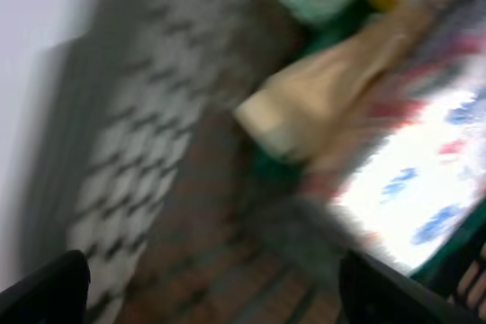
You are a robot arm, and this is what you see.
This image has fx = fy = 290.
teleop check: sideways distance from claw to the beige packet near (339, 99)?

right: 9.6 cm

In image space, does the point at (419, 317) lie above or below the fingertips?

below

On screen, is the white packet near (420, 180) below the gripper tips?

no

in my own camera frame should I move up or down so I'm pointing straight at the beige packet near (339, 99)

up

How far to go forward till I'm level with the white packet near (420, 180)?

about 9.5 cm

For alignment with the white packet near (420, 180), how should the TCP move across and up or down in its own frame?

right: 13.0 cm, then down: 2.1 cm

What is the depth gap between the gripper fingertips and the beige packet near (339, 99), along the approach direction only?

about 16.6 cm

